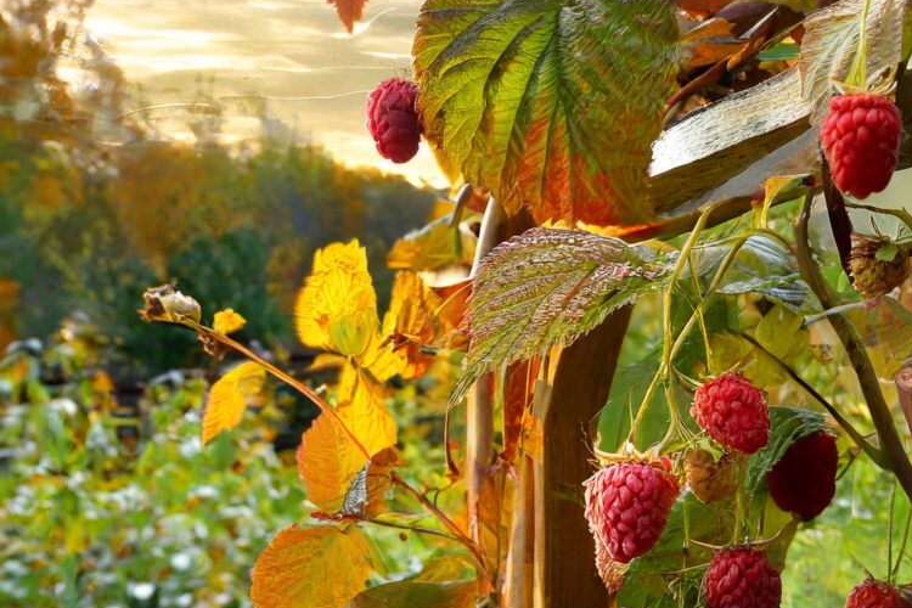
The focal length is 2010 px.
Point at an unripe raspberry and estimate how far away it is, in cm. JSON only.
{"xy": [630, 506], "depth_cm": 38.6}
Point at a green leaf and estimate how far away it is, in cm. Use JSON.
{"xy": [549, 86], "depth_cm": 41.7}
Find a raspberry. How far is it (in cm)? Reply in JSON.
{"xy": [742, 600], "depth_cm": 40.1}
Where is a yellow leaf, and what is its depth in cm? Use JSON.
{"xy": [305, 589], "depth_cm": 49.0}
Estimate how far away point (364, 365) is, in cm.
51.1
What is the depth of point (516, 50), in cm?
41.8
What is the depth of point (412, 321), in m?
0.513
